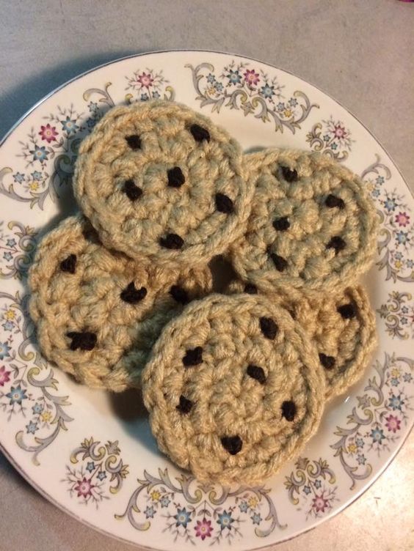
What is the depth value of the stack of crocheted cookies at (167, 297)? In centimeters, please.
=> 30.9 centimeters
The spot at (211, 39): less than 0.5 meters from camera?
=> yes
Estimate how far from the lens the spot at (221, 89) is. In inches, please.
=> 13.0 inches
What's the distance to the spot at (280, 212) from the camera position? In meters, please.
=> 0.313 meters
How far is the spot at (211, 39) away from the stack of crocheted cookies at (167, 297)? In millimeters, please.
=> 139 millimeters
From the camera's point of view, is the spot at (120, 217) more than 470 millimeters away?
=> no
